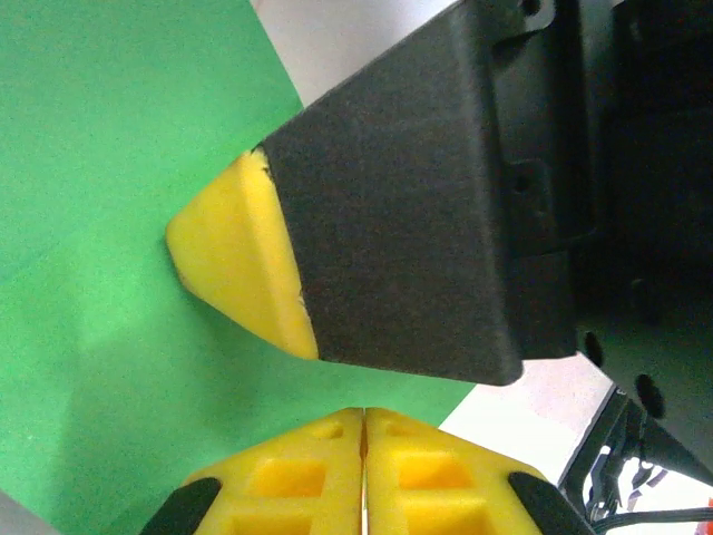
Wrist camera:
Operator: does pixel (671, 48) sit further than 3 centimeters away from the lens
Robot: Yes
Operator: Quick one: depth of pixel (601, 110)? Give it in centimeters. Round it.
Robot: About 6 centimeters
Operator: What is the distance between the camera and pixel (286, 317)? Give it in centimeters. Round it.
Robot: About 7 centimeters
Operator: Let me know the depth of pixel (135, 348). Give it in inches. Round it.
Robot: About 4 inches
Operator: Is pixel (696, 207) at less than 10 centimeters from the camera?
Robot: Yes
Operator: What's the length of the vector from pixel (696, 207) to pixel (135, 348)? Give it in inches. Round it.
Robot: About 4 inches
